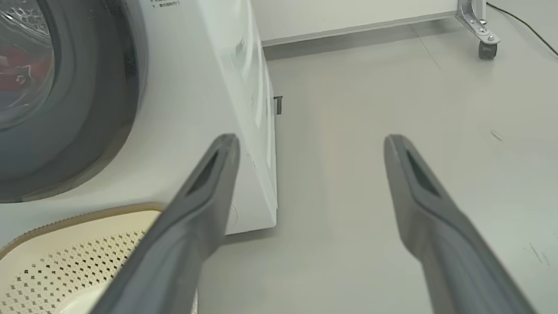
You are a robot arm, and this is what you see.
Input: dist the empty cream basket located at 62,285 to the white washing machine located at 206,5 (inches)? Spell it out.
Output: nineteen inches
Input: What distance separates the white washing machine located at 206,5 from the camera (inches)? Spell it out.
Output: fourteen inches
Input: Does the spot at 468,152 fall at a range of less than 20 inches from the camera?
Output: no
Input: Please determine whether the empty cream basket located at 62,285 is closer to the camera than the caster located at 485,49.
Output: yes
Input: What distance separates the spot at 248,50 from the camera (inches)? Spell it out.
Output: twenty-three inches
